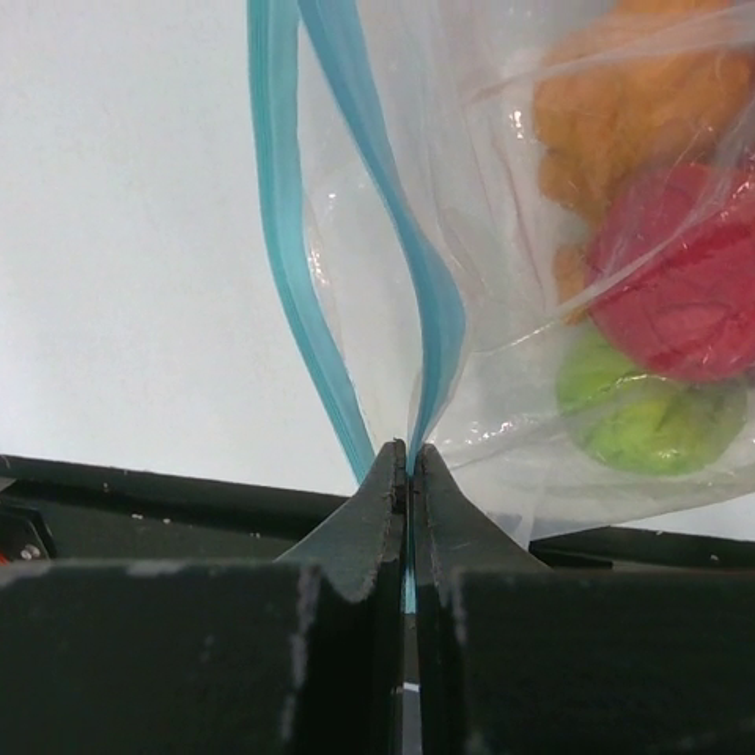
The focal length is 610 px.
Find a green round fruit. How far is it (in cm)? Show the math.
Location: (645, 423)
Opposite edges: (557, 382), (729, 444)
Size in pixels = √((729 - 557)² + (444 - 382)²) = 183 px
Real size ≈ 8.1 cm
Depth = focal length × real size / size in pixels = 610 × 8.1 / 183 = 27.0 cm
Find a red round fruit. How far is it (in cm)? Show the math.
Location: (700, 247)
Opposite edges: (648, 368), (746, 173)
Size in pixels = √((746 - 648)² + (368 - 173)²) = 218 px
Real size ≈ 8.1 cm
Depth = focal length × real size / size in pixels = 610 × 8.1 / 218 = 22.7 cm
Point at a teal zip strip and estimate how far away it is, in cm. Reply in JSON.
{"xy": [280, 87], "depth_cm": 27.7}
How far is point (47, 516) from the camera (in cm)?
49.5
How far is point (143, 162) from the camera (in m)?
0.317
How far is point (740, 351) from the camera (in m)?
0.230
